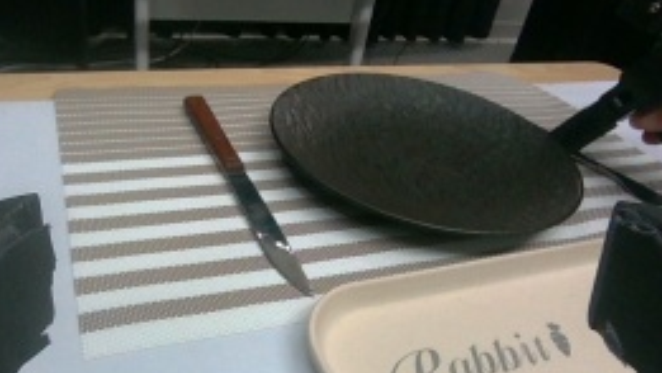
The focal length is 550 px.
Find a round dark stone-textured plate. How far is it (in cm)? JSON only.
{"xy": [404, 143], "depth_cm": 39.3}
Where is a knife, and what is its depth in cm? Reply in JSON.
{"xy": [267, 229], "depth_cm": 30.4}
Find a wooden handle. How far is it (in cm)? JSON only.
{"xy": [196, 105], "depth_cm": 40.2}
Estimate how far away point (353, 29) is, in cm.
191.8
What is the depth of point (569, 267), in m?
0.304
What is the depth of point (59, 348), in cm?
22.5
